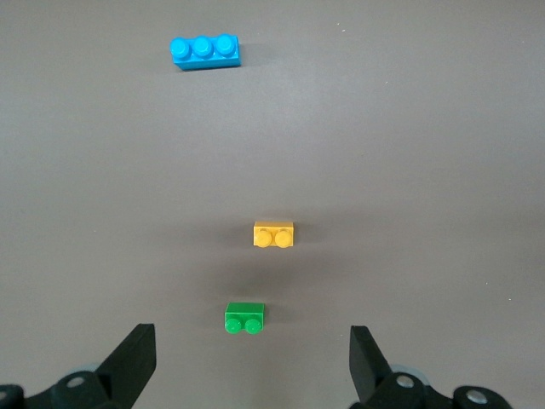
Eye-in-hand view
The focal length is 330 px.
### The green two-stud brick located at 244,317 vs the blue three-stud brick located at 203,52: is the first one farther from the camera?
Yes

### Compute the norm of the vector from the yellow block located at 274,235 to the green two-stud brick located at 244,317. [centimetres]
Around 14.5 cm

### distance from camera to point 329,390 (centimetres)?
Around 60.2 cm

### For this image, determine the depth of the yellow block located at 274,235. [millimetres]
Around 509 mm

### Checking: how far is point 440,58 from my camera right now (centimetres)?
Around 50.2 cm

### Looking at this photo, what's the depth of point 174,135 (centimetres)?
Around 52.0 cm

